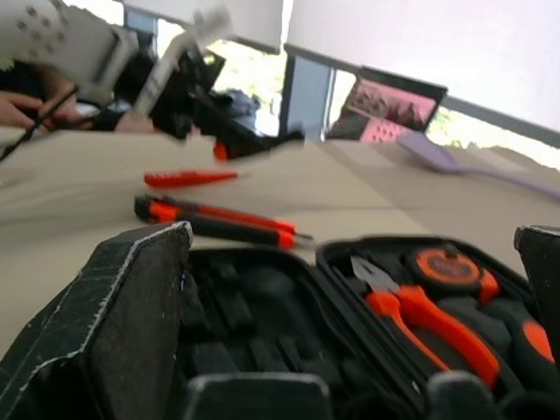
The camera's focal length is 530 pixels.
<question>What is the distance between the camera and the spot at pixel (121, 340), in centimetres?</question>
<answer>6.7 centimetres</answer>
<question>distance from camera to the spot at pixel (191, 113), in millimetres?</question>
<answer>431 millimetres</answer>
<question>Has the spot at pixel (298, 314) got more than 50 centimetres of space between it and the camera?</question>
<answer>no</answer>
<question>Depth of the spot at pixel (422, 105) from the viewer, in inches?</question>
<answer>40.2 inches</answer>
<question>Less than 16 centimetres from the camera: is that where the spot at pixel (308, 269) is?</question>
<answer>no</answer>
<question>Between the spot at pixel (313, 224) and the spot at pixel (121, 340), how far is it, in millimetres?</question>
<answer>416 millimetres</answer>
